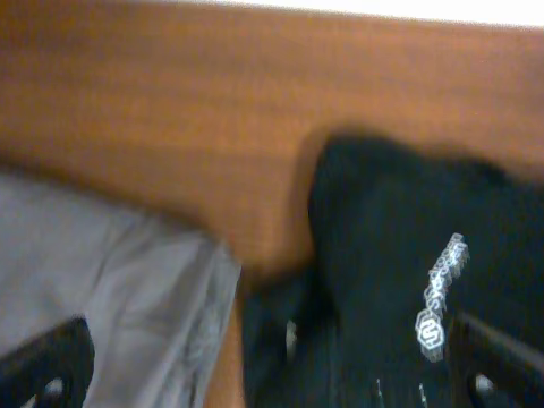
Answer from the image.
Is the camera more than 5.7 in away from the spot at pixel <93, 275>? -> Yep
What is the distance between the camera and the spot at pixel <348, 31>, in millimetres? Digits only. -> 349
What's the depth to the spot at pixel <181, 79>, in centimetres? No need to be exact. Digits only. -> 35
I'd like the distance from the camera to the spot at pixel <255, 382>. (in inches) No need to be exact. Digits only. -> 12
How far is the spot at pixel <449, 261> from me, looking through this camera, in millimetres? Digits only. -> 314
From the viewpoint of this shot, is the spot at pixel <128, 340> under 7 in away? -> Nope
